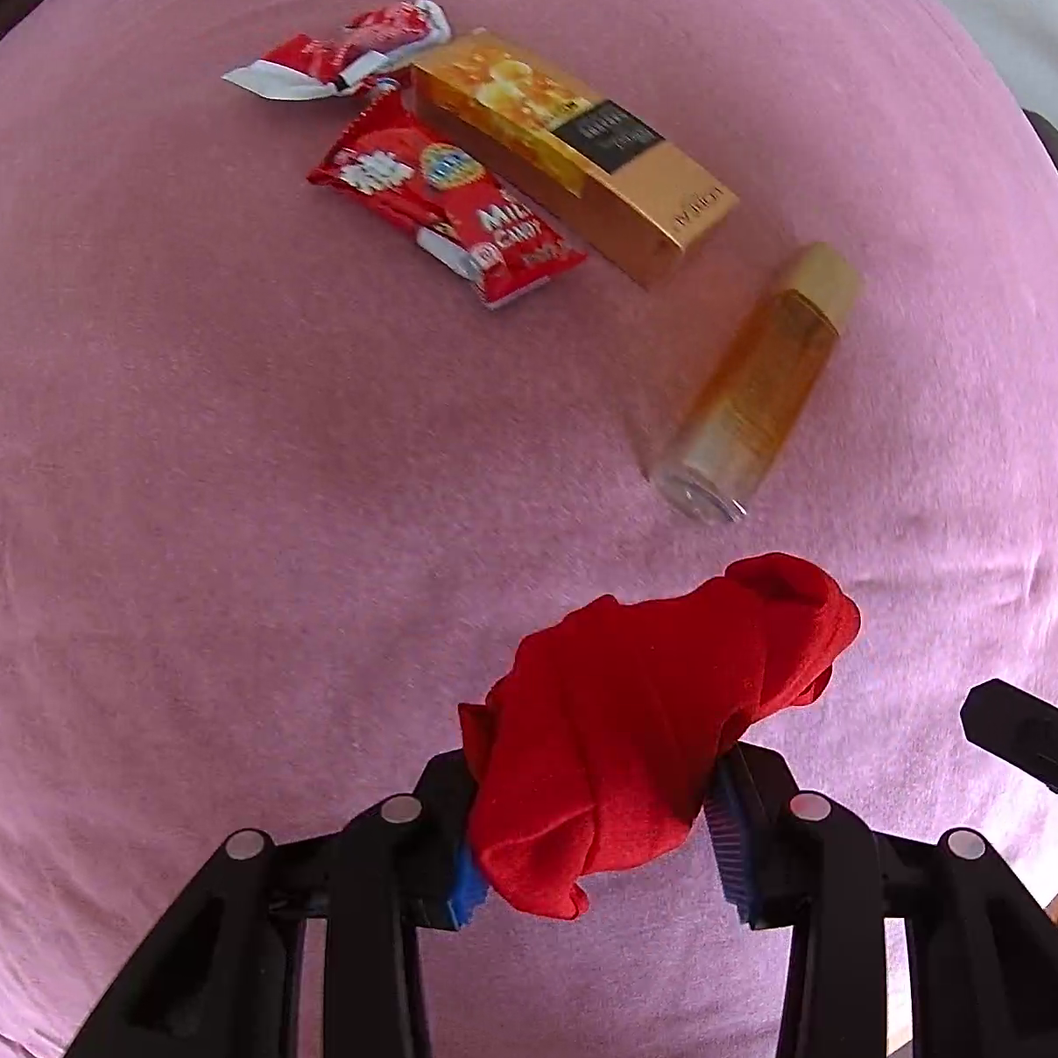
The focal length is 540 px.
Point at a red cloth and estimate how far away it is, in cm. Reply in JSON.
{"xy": [595, 746], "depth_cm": 7.9}
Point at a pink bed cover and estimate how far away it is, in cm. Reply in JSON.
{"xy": [244, 501], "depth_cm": 14.1}
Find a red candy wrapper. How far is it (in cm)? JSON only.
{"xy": [385, 161], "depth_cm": 13.4}
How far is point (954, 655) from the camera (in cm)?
21.8
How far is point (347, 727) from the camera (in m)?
0.15
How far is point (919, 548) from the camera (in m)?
0.21
